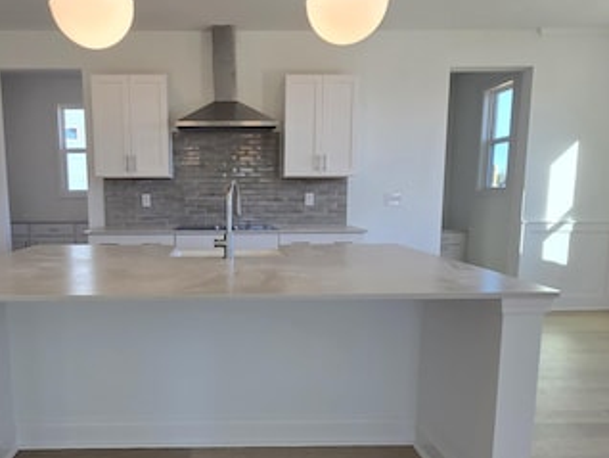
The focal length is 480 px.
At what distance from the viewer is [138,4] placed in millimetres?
3780

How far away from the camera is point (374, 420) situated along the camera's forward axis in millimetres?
2305

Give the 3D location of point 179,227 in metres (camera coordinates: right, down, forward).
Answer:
(-1.24, -0.01, 4.50)

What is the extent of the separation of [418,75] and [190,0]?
230 cm

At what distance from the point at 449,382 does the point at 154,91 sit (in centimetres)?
353

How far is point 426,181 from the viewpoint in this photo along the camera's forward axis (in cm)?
508

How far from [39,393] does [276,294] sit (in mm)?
1338

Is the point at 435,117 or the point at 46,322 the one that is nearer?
the point at 46,322

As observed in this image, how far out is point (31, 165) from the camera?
5945 millimetres

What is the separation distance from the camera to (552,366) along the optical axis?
11.7ft

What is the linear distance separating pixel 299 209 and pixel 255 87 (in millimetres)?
1255

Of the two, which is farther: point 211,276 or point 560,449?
point 560,449

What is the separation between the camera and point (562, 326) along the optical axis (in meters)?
4.63

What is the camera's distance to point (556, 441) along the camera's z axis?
2500 mm

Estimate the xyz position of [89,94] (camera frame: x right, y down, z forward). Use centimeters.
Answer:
(-207, -126, 439)

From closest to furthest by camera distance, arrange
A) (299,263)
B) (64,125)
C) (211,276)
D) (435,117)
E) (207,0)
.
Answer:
(211,276) → (299,263) → (207,0) → (435,117) → (64,125)

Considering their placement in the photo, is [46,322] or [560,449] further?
[560,449]

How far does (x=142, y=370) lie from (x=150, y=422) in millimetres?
255

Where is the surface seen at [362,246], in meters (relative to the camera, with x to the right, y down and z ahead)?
(0.29, 0.11, 2.77)

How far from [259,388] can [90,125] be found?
10.6ft

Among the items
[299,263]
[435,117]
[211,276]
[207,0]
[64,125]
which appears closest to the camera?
[211,276]

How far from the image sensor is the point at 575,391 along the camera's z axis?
10.3ft

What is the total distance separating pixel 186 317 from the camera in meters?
2.08
